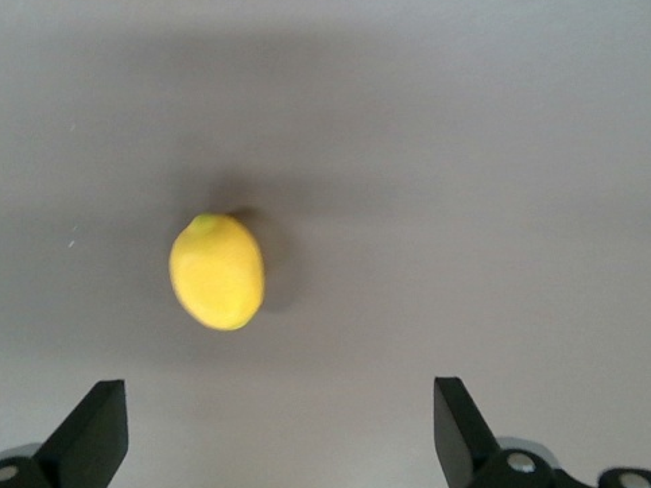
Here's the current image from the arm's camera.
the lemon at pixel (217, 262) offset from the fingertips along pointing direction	20.3 cm
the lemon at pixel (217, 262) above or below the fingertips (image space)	above
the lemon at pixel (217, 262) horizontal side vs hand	left
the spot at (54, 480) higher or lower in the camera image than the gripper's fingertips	lower
